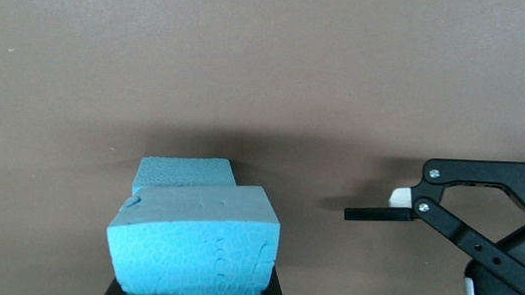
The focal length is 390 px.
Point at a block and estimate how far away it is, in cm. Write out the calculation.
Position in the image: (157, 171)
Edge pixels: (135, 176), (230, 168)
Apparent size = sqrt((230 - 135)**2 + (176 - 168)**2) = 95 px
Real size ~ 6.0 cm
Depth = focal length * real size / apparent size = 390 * 6.0 / 95 = 24.6 cm
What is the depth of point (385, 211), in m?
0.233
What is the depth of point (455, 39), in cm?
26.5
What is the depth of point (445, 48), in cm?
26.6
